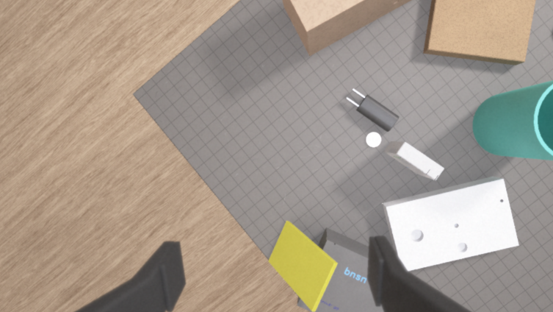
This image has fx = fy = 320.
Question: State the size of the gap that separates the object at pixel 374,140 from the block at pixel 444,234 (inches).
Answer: Around 2.8 inches.

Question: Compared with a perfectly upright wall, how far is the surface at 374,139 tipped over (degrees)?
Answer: Around 90°.

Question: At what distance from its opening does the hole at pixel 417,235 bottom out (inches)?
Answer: Around 0.4 inches.

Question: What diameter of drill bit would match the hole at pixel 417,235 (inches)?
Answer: Around 0.6 inches.

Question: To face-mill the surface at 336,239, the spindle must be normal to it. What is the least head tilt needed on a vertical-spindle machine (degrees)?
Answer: Around 90°.

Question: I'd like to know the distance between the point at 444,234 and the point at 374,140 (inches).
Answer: Around 5.4 inches.

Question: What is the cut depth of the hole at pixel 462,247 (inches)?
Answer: Around 0.3 inches.

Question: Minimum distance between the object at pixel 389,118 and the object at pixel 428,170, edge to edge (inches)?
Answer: Around 0.5 inches.

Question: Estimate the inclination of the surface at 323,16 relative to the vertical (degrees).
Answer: Around 89°.

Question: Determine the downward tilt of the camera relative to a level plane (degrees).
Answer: Around 82°.

